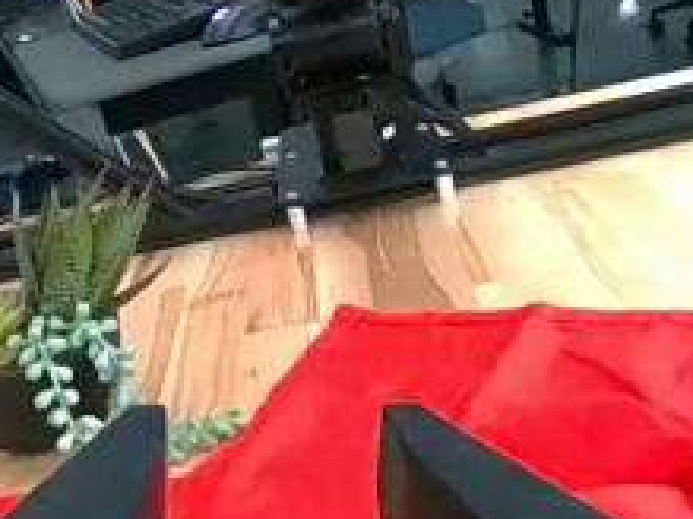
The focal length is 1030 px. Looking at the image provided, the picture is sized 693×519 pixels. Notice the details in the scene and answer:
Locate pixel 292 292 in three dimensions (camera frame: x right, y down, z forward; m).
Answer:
(-0.036, 0.021, 0.641)

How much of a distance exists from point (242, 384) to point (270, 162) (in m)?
0.364

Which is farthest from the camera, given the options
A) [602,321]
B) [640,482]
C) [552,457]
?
[602,321]

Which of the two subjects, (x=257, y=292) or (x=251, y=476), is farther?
(x=257, y=292)

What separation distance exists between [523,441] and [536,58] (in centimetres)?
343.7

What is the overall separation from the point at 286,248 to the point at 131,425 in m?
0.618

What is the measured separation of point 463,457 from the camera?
91 mm

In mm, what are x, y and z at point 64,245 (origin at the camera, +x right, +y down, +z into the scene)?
(-141, -7, 496)

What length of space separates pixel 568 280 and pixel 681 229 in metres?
0.083

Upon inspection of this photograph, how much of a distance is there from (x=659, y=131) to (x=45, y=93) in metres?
0.719

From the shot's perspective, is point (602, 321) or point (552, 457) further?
point (602, 321)

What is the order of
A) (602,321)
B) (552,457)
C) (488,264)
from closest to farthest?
1. (552,457)
2. (602,321)
3. (488,264)

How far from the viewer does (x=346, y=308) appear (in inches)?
23.07

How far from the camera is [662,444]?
390mm

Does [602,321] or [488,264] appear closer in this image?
[602,321]

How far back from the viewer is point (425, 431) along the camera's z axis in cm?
9.8

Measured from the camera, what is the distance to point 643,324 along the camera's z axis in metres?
0.514

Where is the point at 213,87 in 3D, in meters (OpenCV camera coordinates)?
(-0.154, -0.196, 1.156)

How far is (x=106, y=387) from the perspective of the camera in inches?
18.95

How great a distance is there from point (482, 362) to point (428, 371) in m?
0.026

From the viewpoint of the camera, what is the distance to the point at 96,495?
7.9cm

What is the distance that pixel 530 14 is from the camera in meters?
3.677

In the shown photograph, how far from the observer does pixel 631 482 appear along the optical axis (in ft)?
1.245
